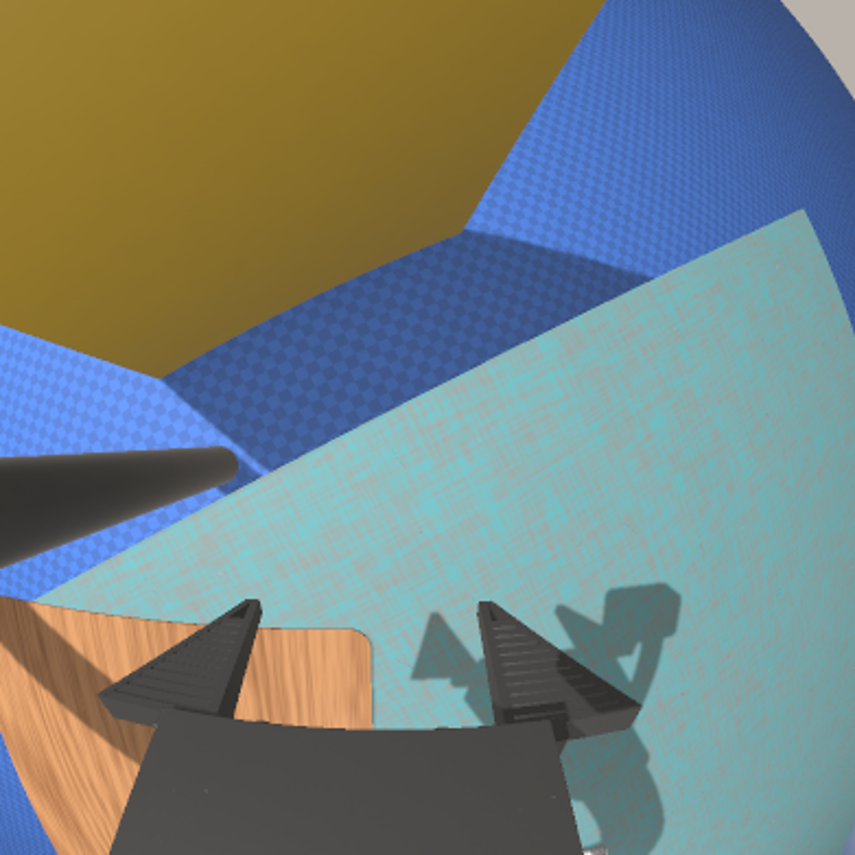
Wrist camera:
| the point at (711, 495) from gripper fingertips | 26.6 cm |
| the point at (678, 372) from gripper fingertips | 25.5 cm |
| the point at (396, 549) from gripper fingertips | 11.6 cm |
